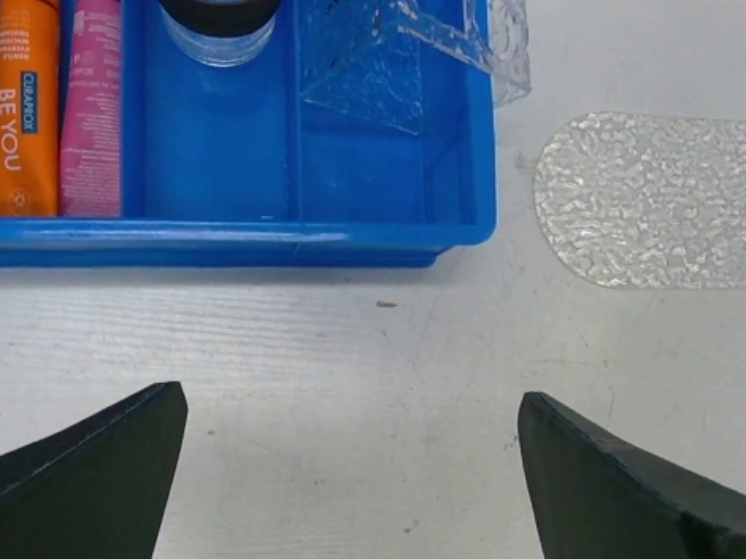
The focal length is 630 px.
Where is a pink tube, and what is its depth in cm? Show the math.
Position in the image: (89, 150)
Endpoints: (69, 84), (119, 84)
Apparent size = 119 − 69 = 50 px
True size ≈ 2.6 cm
Depth = focal length × true size / apparent size = 630 × 2.6 / 50 = 32.8 cm
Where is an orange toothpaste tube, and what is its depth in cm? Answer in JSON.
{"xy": [26, 54], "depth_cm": 31.0}
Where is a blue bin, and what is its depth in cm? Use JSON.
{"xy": [243, 173], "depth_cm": 35.8}
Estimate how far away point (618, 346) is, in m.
0.399
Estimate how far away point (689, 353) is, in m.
0.408
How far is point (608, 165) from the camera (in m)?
0.408
